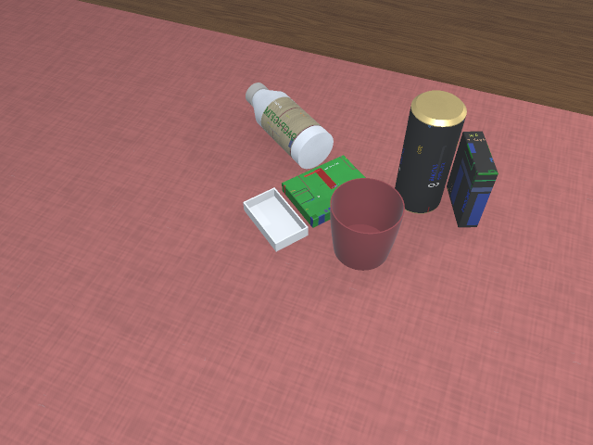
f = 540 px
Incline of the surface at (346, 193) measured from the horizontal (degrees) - 87 degrees
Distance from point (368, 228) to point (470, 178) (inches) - 4.6 inches
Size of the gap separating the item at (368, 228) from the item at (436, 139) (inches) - 1.4 inches
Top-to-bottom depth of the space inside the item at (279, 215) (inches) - 0.5 inches
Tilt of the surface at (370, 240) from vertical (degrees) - 3 degrees
